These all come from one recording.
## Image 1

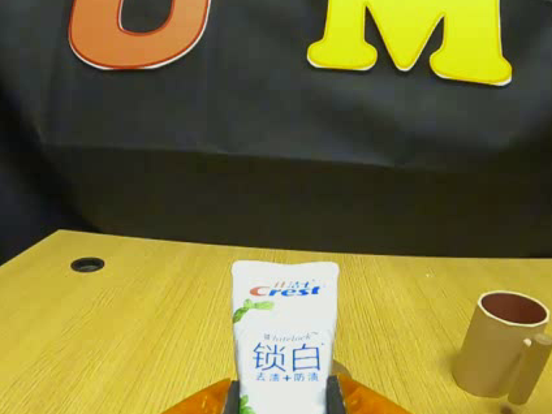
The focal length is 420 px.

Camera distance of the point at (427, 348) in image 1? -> 40.3 cm.
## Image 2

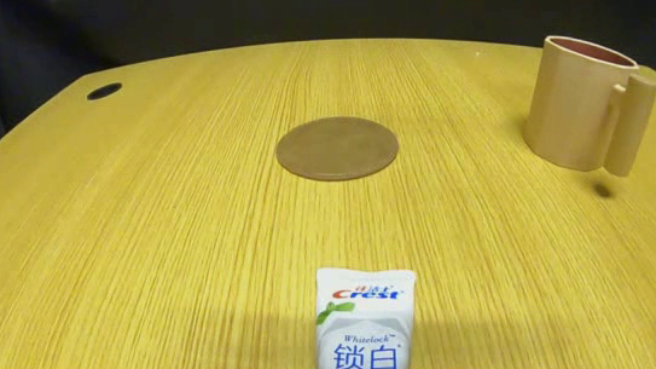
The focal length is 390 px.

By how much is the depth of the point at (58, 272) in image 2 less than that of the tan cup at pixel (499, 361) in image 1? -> 10.0 cm.
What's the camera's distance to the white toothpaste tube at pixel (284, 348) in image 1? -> 13.6 cm.
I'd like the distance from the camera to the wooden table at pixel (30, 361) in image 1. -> 33.4 cm.
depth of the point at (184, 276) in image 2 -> 19.6 cm.
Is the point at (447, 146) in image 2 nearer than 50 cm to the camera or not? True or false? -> True.
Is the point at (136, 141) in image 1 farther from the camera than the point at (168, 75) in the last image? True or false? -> True.
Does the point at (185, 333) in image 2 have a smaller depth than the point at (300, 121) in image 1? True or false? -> True.
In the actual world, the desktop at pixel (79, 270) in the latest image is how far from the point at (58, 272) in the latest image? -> 1.8 cm.
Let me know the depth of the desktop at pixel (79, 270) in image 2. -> 20.1 cm.
